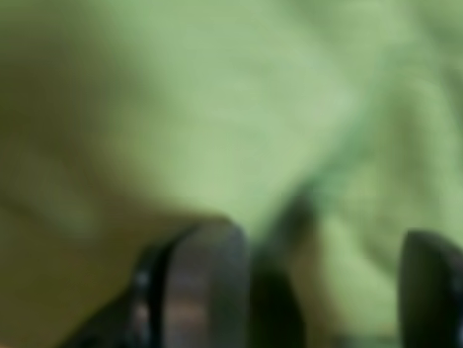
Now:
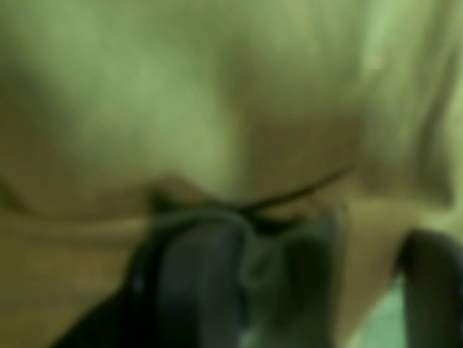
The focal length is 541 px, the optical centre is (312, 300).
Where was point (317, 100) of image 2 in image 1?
out of view
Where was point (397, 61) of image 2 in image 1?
out of view
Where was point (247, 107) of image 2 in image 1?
out of view
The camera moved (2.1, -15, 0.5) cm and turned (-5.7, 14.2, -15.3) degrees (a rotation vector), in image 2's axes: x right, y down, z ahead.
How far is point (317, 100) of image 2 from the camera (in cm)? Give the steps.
Same point in image 1: out of view, so can't triangulate
Depth by eye ≈ 13.3 cm
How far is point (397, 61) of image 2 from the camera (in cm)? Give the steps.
Same point in image 1: out of view, so can't triangulate
Depth by eye ≈ 13.6 cm
